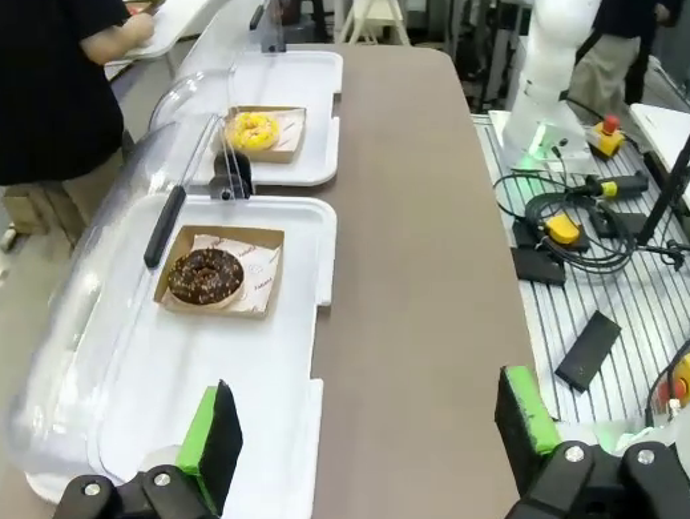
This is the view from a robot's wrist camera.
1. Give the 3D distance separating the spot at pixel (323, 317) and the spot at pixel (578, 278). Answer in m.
0.506m
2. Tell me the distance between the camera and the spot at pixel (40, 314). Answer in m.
1.576m
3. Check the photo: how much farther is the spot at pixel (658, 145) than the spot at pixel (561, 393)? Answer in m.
0.337m
